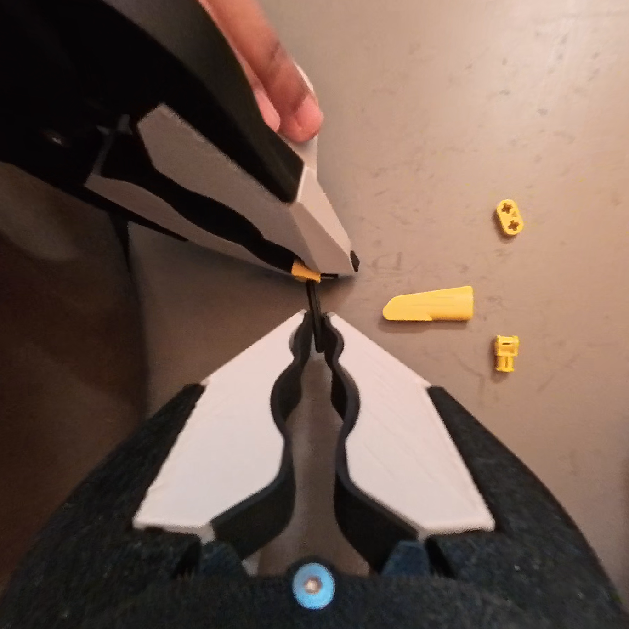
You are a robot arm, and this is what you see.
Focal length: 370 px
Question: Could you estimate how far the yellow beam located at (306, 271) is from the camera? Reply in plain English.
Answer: I'd estimate 155 mm.

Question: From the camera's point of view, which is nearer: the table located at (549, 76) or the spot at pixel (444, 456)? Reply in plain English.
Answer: The closer one is the spot at pixel (444, 456).

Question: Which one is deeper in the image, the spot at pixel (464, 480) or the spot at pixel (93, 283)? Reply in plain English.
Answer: The spot at pixel (93, 283) is deeper.

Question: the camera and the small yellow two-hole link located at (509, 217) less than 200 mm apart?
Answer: Yes.

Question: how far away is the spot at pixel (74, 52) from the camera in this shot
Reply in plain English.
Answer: About 80 mm.

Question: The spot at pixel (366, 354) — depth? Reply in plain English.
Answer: 107 mm from the camera.

